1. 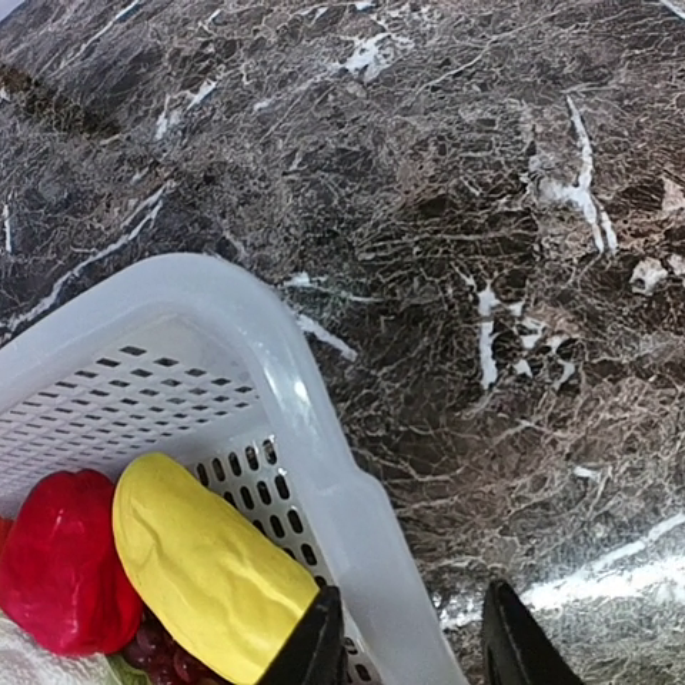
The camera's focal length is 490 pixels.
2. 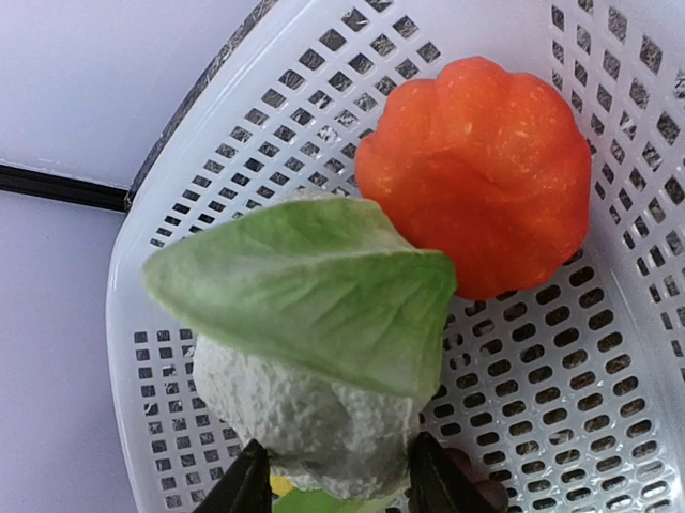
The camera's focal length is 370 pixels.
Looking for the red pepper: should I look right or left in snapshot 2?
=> right
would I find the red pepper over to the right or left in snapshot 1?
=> left
